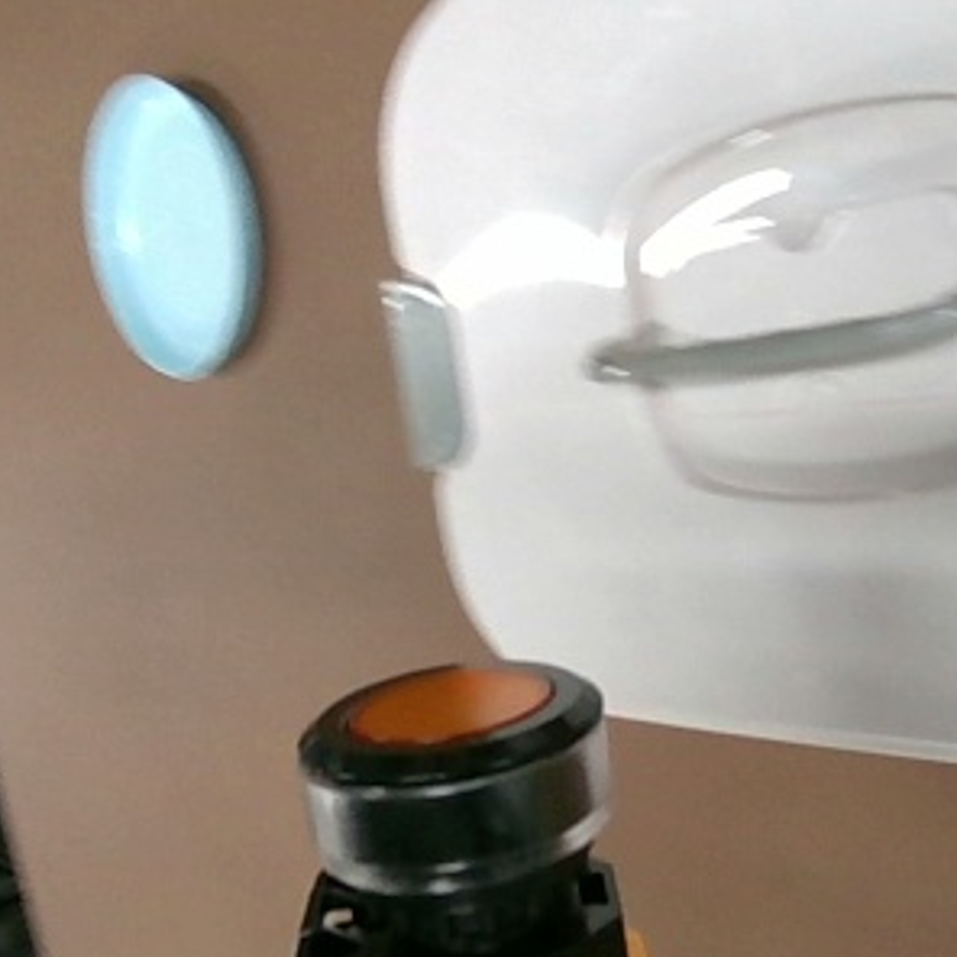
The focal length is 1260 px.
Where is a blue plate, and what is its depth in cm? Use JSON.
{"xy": [172, 224], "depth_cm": 80.4}
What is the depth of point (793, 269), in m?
0.323
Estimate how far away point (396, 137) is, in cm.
40.9
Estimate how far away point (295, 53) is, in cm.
68.9
